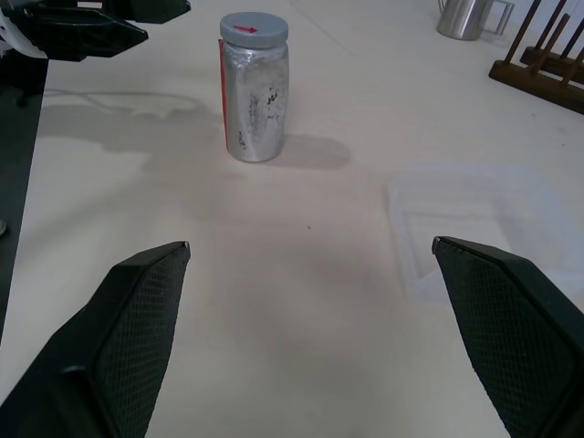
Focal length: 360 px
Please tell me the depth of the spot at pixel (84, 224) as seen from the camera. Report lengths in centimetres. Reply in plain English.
The camera is 25.2 cm from the spot at pixel (84, 224).

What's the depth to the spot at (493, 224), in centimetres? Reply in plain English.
That's 27.7 cm.

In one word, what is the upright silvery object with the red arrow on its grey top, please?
Jar

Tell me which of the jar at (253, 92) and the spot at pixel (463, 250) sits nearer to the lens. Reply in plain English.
It's the spot at pixel (463, 250).

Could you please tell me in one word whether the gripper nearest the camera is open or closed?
Open

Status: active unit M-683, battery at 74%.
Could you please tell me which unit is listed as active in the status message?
Unit M-683

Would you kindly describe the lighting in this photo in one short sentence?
The lighting is soft and rather dim, with faint shadows on the pale surface.

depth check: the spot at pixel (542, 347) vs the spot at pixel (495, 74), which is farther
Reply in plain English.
The spot at pixel (495, 74) is further away.

